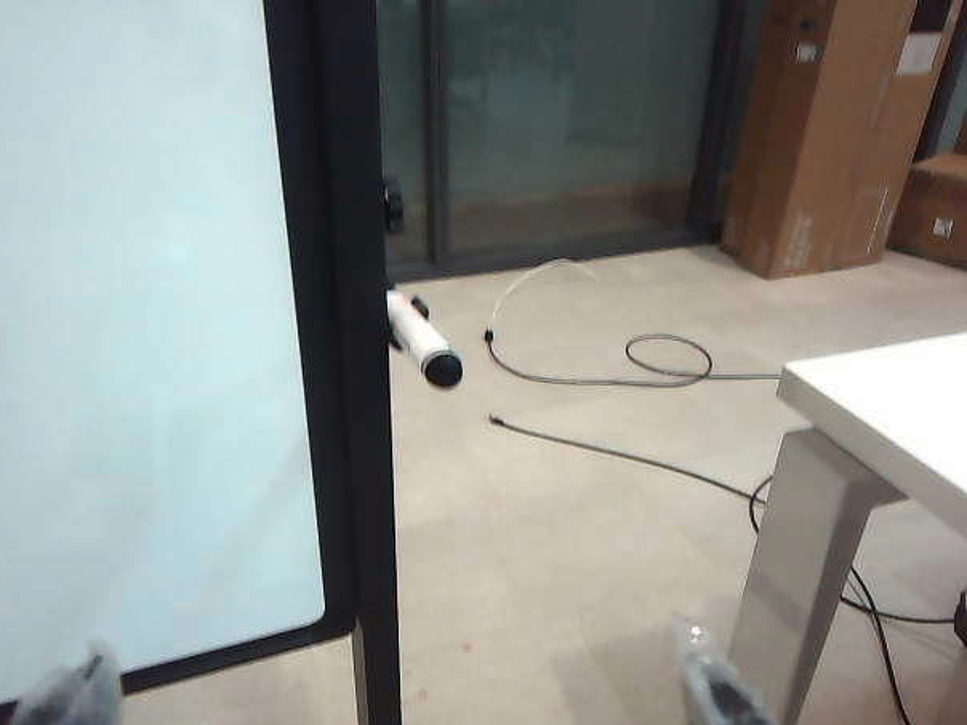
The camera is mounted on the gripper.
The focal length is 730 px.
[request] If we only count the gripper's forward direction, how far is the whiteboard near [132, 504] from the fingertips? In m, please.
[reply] 0.178 meters
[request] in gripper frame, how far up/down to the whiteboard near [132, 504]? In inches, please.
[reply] 5.1 inches down
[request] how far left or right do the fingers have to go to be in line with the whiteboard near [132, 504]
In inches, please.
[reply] 5.5 inches left
